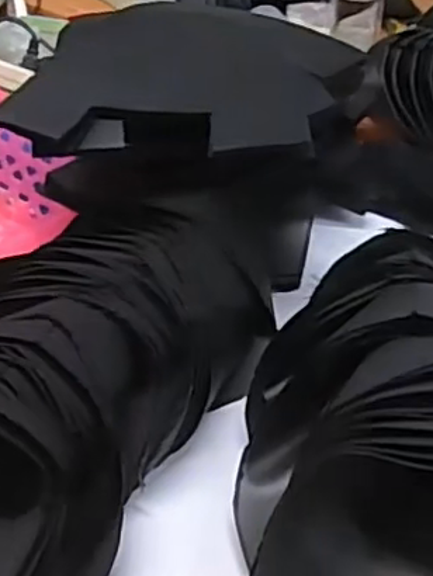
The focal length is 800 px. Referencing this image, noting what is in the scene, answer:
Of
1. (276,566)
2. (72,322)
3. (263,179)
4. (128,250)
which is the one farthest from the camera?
(263,179)

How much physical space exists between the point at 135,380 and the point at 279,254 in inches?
7.05

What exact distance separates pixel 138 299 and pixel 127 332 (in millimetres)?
26

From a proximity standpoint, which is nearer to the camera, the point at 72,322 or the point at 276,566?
the point at 276,566

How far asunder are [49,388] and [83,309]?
0.057 m

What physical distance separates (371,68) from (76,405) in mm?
589

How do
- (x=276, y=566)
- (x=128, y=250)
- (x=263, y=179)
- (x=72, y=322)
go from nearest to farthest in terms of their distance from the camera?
(x=276, y=566) < (x=72, y=322) < (x=128, y=250) < (x=263, y=179)

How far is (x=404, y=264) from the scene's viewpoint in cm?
53.3

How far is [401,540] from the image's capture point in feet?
1.470

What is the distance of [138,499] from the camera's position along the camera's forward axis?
1.632 feet

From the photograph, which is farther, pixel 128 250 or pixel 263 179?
pixel 263 179

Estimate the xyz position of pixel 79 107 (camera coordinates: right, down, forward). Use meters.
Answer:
(-0.102, -0.134, 0.585)

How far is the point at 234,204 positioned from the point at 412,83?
344 millimetres

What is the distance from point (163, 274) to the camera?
53.9 cm

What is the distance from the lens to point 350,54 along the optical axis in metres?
0.687

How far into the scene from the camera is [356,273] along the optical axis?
545 millimetres

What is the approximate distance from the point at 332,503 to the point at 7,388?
188 millimetres

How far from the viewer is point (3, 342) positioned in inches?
17.99

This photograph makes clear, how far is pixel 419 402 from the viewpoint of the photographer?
0.419m

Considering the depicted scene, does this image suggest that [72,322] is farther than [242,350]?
No

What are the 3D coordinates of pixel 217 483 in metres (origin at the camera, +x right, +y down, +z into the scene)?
(0.000, 0.122, 0.508)

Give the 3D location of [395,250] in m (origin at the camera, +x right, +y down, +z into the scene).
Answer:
(0.122, -0.026, 0.552)

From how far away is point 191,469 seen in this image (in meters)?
0.513
